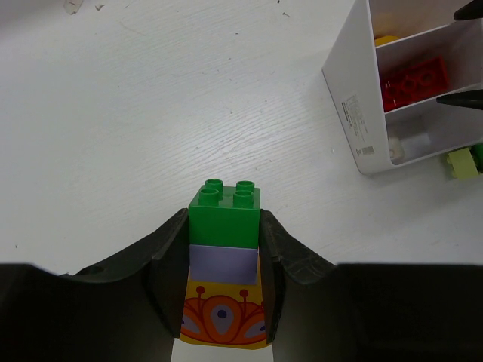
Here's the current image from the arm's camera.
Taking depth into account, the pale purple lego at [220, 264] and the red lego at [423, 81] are 29.0 centimeters apart.
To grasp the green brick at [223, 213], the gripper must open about 3.1 centimeters.
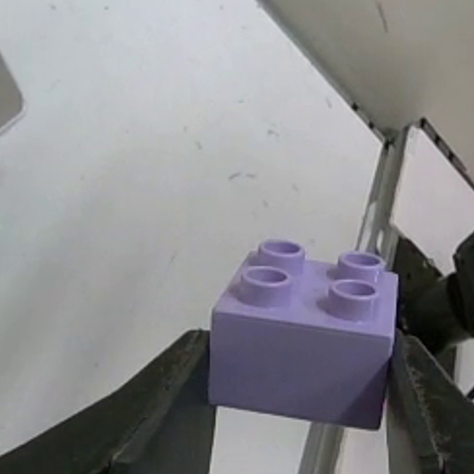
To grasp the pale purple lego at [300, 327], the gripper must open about 3.1 centimeters.
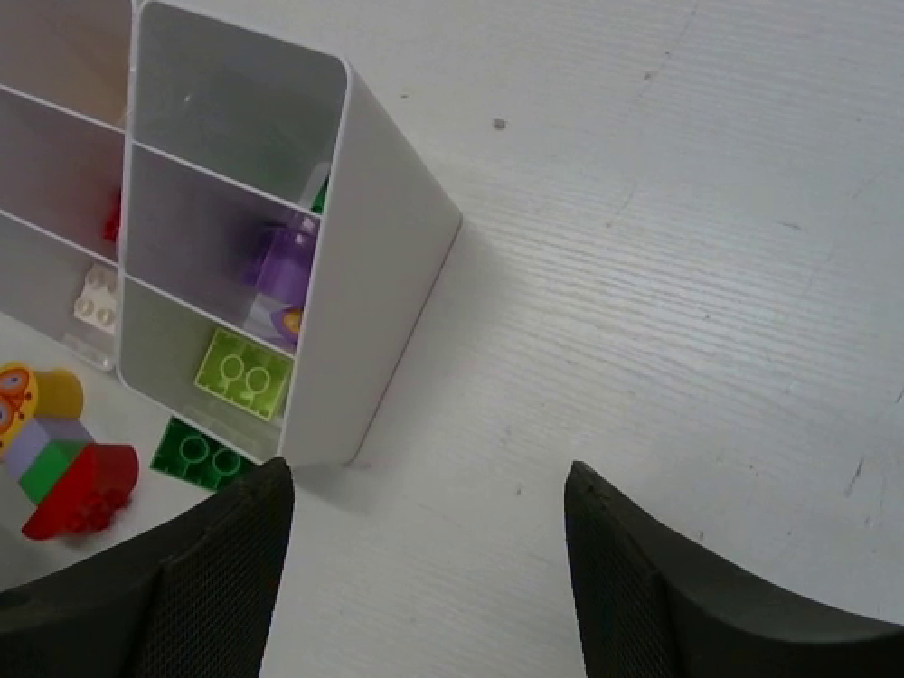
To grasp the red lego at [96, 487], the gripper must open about 3.3 centimeters.
